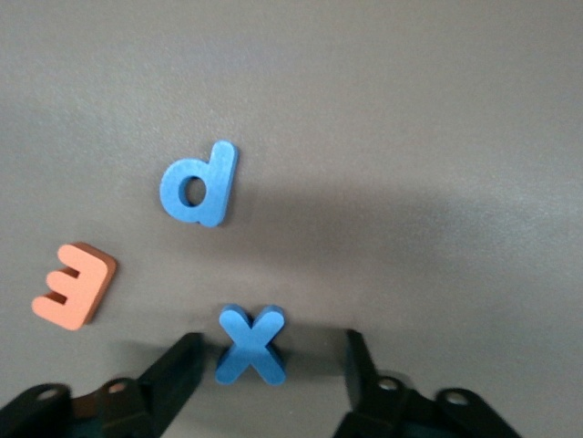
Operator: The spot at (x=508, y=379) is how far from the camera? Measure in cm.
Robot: 15.8
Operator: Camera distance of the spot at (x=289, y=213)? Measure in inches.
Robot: 5.7
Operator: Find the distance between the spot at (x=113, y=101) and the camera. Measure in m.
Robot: 0.136
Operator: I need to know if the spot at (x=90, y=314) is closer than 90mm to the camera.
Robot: no
